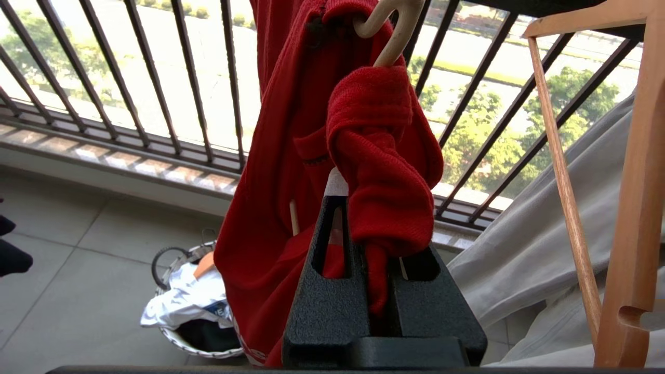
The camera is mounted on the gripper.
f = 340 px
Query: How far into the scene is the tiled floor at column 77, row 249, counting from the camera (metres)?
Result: Roughly 1.267 m from the viewpoint.
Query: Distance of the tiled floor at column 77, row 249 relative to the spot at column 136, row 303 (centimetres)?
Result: Roughly 33.2 cm.
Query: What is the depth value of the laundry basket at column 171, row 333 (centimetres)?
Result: I'd estimate 95.6 cm.
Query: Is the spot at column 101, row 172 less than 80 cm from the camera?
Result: no
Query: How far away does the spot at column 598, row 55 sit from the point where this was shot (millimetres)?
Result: 758 mm or so.
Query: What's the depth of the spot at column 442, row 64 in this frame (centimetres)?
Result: Roughly 82.8 cm from the viewpoint.
